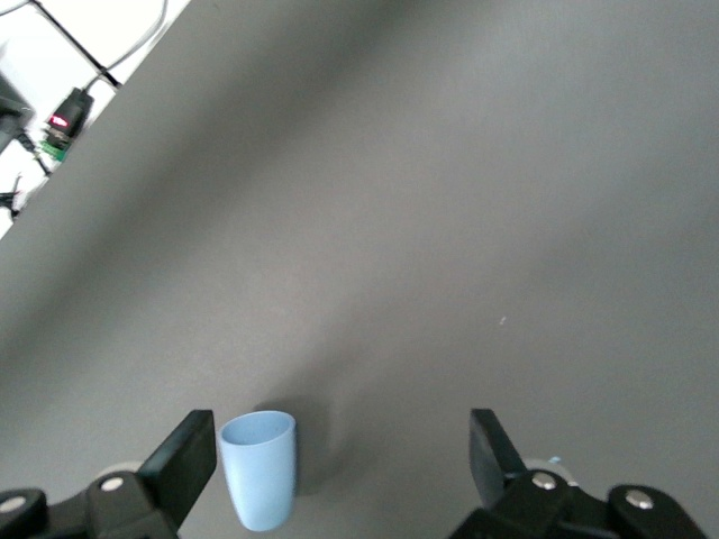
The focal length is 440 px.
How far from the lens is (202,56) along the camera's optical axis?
492mm

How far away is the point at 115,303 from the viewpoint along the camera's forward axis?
52.6 cm

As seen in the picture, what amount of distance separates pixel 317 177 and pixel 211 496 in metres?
0.400

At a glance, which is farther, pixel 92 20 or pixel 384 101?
pixel 92 20

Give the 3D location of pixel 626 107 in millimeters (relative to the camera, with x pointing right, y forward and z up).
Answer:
(257, 420, 160)

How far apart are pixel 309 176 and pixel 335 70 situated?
0.117 m

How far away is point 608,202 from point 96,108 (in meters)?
0.595

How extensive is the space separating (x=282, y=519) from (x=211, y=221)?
339 millimetres

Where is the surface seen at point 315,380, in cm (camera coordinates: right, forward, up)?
(-5.3, 48.9, -12.3)

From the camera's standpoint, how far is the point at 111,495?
10.0 centimetres

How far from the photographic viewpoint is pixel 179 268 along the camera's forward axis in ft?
1.672

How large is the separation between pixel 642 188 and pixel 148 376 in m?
0.581

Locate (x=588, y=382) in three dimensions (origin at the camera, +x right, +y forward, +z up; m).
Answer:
(0.229, 0.439, -0.113)

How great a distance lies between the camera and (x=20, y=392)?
1.822ft

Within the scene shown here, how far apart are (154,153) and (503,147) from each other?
0.394 metres

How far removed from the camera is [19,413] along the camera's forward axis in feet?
1.829

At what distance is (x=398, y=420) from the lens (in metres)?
0.475

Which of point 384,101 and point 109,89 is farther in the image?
point 109,89

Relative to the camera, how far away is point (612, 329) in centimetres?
43.2

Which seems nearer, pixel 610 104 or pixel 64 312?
pixel 610 104

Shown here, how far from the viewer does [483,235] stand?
0.449 metres
